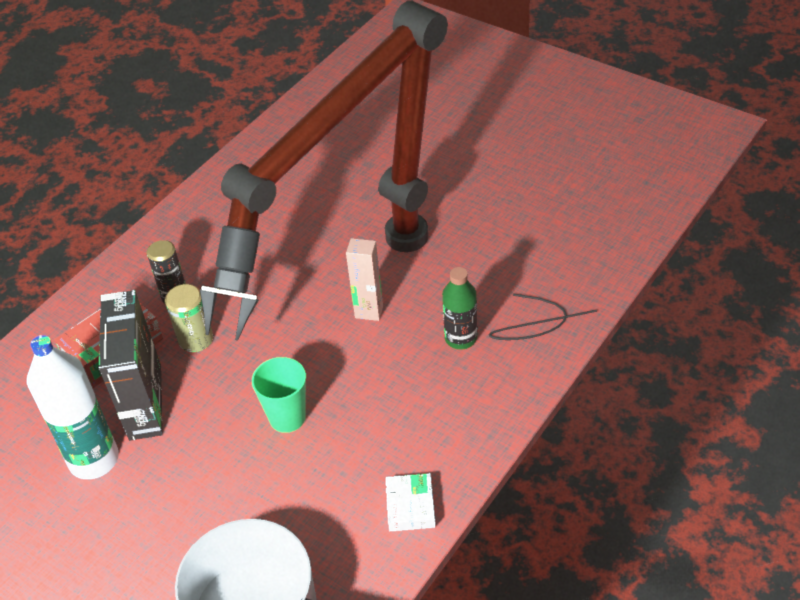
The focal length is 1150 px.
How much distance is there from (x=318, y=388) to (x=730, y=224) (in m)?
1.834

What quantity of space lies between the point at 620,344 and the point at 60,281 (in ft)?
5.457

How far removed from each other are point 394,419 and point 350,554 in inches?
10.64

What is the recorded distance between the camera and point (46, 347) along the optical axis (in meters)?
1.759

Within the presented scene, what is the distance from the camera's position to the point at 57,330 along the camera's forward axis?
2199 mm

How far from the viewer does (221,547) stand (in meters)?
1.789

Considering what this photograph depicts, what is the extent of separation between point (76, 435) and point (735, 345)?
1.924m

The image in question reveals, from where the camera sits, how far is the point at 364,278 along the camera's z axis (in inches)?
81.97

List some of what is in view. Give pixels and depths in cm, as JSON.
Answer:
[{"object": "box", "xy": [130, 365], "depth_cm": 187.0}]

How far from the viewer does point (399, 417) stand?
201.3cm

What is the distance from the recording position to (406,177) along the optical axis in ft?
7.089

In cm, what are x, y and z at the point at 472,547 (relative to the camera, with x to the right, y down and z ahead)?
(17.5, 59.7, 278.6)

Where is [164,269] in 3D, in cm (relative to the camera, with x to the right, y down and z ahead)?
(-43.7, -5.7, 214.2)

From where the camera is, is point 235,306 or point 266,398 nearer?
point 266,398

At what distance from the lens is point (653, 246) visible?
88.51 inches

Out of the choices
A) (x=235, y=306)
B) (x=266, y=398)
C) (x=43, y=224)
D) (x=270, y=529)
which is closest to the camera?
(x=270, y=529)

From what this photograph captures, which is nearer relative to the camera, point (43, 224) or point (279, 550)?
point (279, 550)

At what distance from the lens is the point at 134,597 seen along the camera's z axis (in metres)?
1.813
